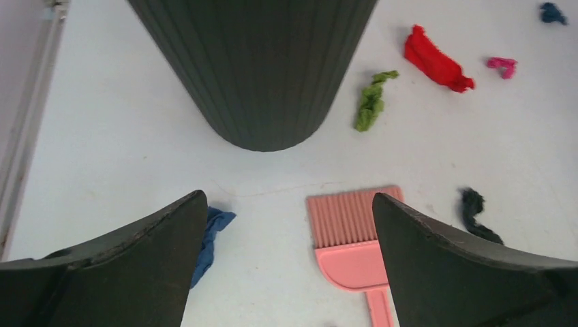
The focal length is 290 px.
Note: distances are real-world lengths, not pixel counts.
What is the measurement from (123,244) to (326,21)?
0.175 m

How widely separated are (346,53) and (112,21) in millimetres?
410

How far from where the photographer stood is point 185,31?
0.635 feet

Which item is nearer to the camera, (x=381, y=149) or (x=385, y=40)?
(x=381, y=149)

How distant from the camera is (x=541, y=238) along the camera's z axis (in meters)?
0.355

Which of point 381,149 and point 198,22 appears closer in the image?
point 198,22

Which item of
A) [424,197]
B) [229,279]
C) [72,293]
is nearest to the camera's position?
[72,293]

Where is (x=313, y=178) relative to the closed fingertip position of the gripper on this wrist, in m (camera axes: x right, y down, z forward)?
(0.030, -0.001, 0.225)

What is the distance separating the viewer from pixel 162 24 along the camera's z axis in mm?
198

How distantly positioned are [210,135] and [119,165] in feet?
0.396

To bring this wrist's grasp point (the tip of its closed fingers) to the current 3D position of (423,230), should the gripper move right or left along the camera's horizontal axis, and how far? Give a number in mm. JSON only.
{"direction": "right", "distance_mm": 44}

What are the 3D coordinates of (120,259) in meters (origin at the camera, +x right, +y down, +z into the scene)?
(-0.045, 0.025, 0.077)

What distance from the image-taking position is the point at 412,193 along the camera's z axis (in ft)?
1.214

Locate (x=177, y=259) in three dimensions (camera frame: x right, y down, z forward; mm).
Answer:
(-45, 37, 115)

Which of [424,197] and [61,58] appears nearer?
[424,197]

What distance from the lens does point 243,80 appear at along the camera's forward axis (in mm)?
232

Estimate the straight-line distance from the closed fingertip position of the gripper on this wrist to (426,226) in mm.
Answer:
71

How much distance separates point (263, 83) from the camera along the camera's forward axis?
23.7 cm

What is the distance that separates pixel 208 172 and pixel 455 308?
0.334 metres

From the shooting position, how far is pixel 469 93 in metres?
0.427

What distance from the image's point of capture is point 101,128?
391 mm

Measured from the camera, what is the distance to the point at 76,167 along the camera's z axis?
370 millimetres

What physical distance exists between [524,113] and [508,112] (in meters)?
0.023

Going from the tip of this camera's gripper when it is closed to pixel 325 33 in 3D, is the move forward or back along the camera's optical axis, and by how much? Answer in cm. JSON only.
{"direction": "forward", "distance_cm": 5.2}

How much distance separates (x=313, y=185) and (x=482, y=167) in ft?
0.745

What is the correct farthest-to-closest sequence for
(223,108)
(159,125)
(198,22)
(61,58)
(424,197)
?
(61,58) > (159,125) > (424,197) > (223,108) > (198,22)

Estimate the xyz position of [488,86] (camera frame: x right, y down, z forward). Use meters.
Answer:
(0.295, -0.117, 0.432)
